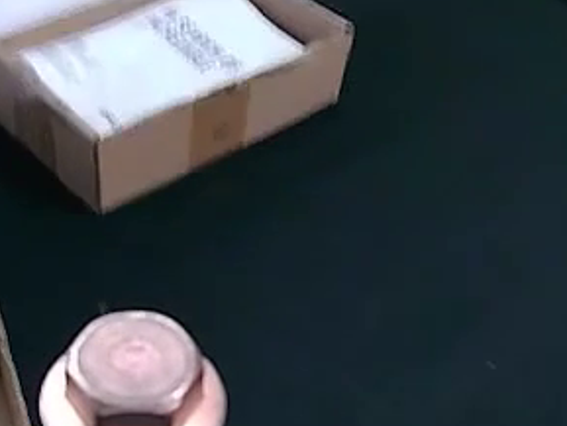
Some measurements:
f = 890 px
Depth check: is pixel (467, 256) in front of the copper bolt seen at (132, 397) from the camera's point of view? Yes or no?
No.
